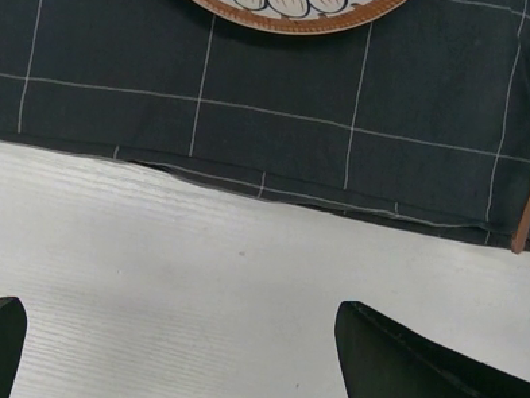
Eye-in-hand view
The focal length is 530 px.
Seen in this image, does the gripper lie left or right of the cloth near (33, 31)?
right

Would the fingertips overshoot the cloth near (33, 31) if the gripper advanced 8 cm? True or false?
false

